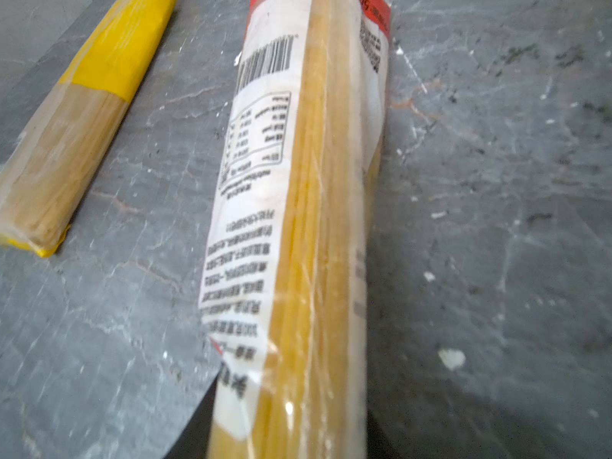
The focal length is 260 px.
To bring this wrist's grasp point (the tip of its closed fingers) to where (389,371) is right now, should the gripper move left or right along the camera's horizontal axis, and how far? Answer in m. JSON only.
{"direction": "right", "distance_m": 0.039}

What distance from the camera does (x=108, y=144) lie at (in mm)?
193

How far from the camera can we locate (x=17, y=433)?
121 millimetres

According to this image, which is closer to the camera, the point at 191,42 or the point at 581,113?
the point at 581,113

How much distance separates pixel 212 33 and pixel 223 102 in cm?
9.1

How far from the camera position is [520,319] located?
95mm

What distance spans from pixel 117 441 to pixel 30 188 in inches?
6.56

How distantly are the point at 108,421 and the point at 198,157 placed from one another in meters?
0.141

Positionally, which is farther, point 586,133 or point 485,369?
point 586,133

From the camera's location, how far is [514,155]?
0.117m

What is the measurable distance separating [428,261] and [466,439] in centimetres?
5.5

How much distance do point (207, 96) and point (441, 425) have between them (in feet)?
0.717

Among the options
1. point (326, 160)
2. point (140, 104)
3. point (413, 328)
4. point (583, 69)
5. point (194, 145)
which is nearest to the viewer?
point (326, 160)

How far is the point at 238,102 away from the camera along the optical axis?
0.334 ft

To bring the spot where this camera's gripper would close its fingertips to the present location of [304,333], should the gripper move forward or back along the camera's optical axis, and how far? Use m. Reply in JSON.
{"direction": "back", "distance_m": 0.041}

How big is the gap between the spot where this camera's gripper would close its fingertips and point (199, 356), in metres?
0.045

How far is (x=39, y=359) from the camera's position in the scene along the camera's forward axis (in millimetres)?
135

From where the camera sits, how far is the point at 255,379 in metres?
0.050

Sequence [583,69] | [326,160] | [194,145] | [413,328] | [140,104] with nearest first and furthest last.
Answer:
[326,160] < [413,328] < [583,69] < [194,145] < [140,104]

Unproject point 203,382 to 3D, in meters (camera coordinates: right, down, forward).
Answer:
(-0.046, 0.063, 0.110)

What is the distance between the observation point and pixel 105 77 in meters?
0.199

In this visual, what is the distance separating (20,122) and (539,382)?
45.9 cm

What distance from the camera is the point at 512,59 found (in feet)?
0.444

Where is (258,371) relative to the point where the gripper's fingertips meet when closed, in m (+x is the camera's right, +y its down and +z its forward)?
(0.000, -0.024, -0.044)

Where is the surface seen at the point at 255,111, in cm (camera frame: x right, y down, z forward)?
(-1.9, -4.0, 9.1)

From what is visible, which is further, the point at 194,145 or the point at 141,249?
the point at 194,145

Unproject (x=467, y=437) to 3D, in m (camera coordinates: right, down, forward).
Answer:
(0.051, 0.062, 0.086)
